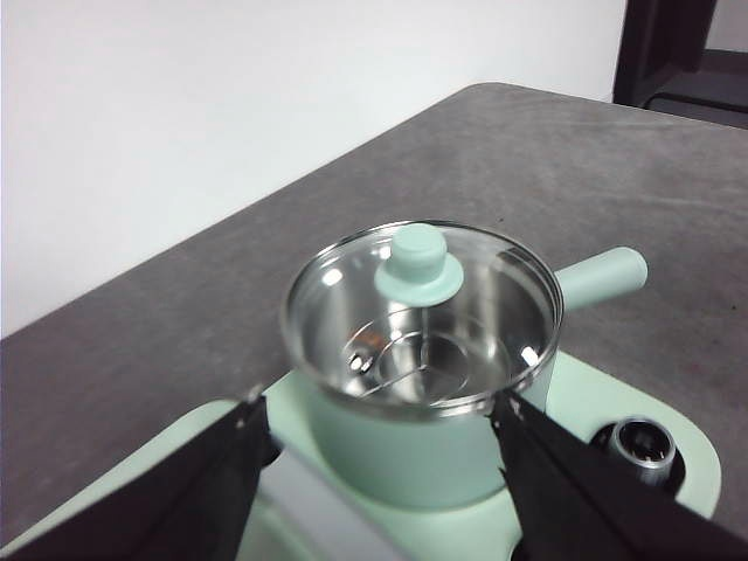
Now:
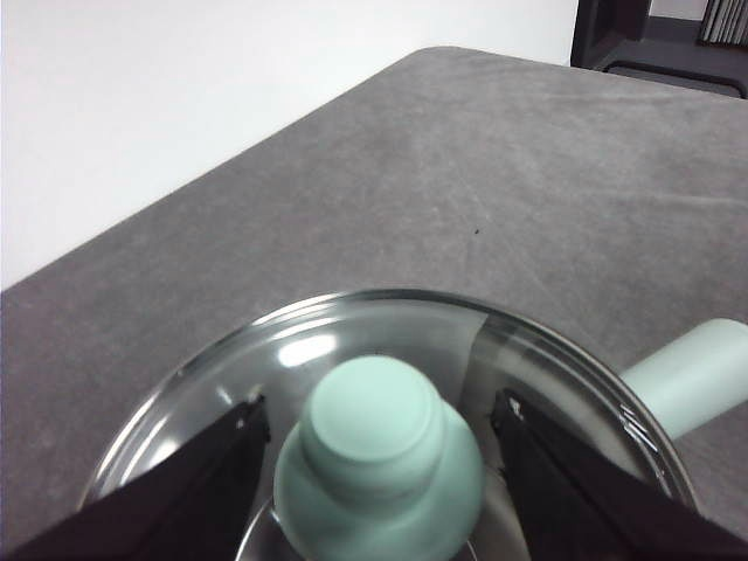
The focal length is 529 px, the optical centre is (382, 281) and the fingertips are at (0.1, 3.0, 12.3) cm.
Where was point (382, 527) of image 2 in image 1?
[420, 286]
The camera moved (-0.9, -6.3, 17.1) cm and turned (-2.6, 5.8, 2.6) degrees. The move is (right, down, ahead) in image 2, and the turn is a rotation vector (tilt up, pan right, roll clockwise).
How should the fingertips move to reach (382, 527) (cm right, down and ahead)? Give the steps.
Match in image 1: (420, 286)
Lens distortion: small
Corrected for the turn = (420, 286) rotated by (2.6, -5.8, -2.6) degrees = (366, 261)
Shift in y = 261 − 527 = -266 px
Pixels from centre = 261 − 281 = -20 px
Depth = (focal length × move down − pixels from centre × move ahead) / shift = (529 × (-6.3) − (-20) × 17.1) / (-266) = (-3332.7 − (-342)) / (-266) = -2990.7 / (-266) = 11.2 cm
Right of the camera = (x − centre x) × depth / focal length = (382 − 382) × 11.2 / 529 = 0.0 cm
Down from the camera = (y − centre y) × depth / focal length = (527 − 281) × 11.2 / 529 = 5.2 cm
From the fingertips = (right, down, depth) − fingertips = (0.0, 5.2, 11.2) − (0.1, 3.0, 12.3) = (-0.1, 2.2, -1.1) cm
Would the fingertips close on that exact spot? maybe
